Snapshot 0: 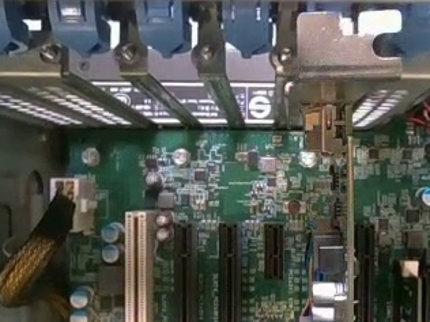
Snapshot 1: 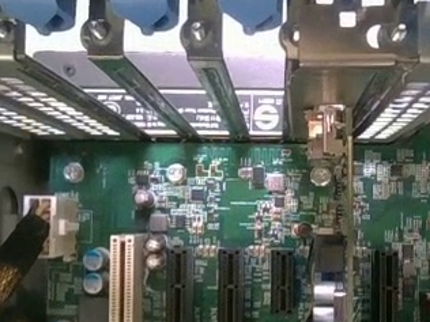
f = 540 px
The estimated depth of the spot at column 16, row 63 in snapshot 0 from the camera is 5.8 in.
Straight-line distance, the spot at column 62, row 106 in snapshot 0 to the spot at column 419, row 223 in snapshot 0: 6.3 in.
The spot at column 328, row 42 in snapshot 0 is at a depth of 5.2 in.
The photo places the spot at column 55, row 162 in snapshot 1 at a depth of 9.0 in.
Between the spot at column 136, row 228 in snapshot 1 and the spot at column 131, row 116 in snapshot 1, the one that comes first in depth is the spot at column 131, row 116 in snapshot 1.
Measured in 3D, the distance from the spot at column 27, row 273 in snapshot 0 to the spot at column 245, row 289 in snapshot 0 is 3.9 in.
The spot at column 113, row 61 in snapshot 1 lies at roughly 4.7 in from the camera.
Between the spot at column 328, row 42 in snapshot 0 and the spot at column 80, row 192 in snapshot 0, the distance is 5.6 in.
